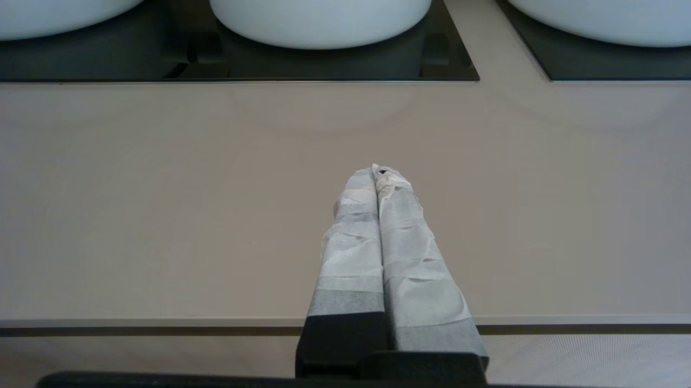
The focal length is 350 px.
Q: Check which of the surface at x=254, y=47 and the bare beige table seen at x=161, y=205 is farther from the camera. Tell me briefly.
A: I think the surface at x=254, y=47.
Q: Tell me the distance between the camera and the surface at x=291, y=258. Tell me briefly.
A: Somewhere near 24.8 cm.
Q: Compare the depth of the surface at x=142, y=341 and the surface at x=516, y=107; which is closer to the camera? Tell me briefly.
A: That would be the surface at x=142, y=341.
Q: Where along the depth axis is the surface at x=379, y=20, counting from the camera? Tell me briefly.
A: Maybe 39.6 cm.
